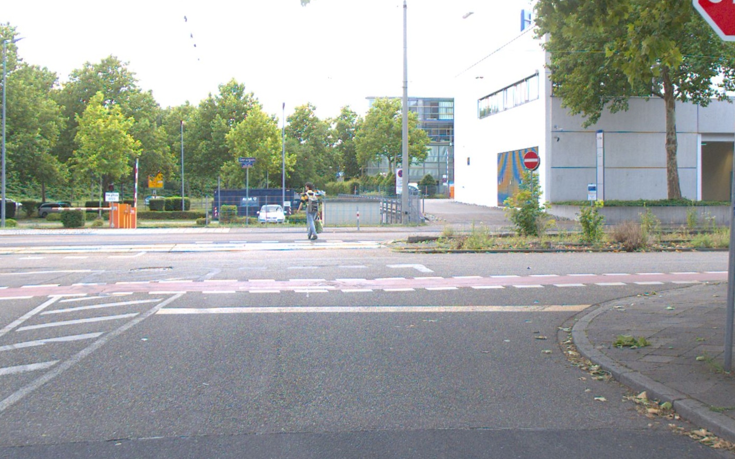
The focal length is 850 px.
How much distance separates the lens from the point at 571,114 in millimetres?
37864

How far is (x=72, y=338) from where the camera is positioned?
8766mm

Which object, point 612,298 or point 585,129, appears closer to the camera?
point 612,298

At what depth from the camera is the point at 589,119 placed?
37.5 metres

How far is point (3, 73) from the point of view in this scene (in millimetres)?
74921

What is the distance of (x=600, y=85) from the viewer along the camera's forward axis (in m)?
36.9

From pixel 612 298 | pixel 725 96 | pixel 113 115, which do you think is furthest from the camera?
pixel 113 115

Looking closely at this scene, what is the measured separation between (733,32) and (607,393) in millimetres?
2927

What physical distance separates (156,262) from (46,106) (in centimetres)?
6565

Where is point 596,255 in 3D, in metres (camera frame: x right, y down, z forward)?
(5.46, 0.59, 20.09)

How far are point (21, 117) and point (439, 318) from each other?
73.6 meters

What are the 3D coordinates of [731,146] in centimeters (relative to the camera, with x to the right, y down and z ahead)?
(2519, -548, 5775)

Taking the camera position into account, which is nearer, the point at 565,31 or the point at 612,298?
the point at 565,31

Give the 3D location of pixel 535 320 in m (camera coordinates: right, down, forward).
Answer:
(2.07, 1.07, 10.49)

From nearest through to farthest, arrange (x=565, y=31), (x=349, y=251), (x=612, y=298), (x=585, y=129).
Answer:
1. (x=565, y=31)
2. (x=612, y=298)
3. (x=349, y=251)
4. (x=585, y=129)

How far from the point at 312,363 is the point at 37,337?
312 cm

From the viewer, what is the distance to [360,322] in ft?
33.1

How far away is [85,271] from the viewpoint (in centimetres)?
1698

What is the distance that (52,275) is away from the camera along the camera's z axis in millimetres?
16429

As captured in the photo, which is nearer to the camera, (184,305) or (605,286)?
(184,305)

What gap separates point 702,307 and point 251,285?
700 cm

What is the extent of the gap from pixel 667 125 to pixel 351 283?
30328mm

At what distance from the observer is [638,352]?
800 cm
